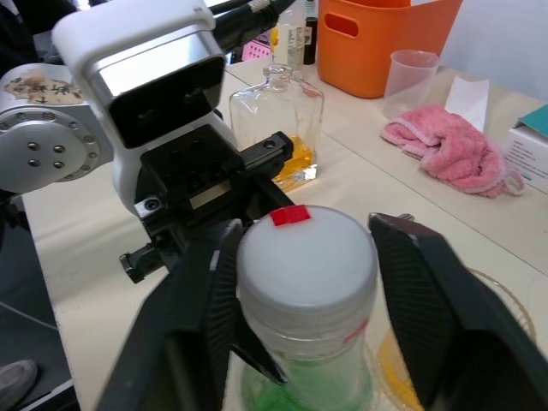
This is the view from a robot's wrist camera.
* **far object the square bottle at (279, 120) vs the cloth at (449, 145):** The cloth
